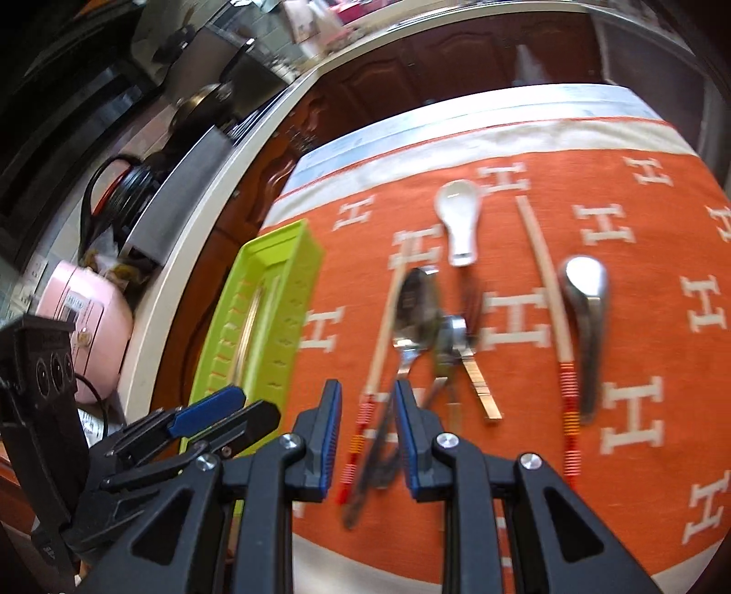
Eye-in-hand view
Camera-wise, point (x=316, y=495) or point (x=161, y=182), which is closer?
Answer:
point (x=316, y=495)
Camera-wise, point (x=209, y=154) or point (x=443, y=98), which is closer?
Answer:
point (x=209, y=154)
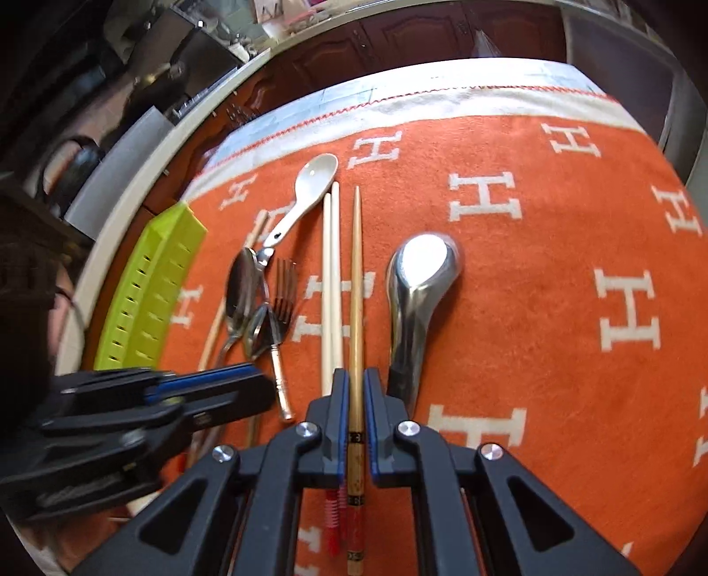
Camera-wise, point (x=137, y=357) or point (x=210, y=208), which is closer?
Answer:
point (x=137, y=357)
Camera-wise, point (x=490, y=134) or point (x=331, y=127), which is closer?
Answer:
point (x=490, y=134)
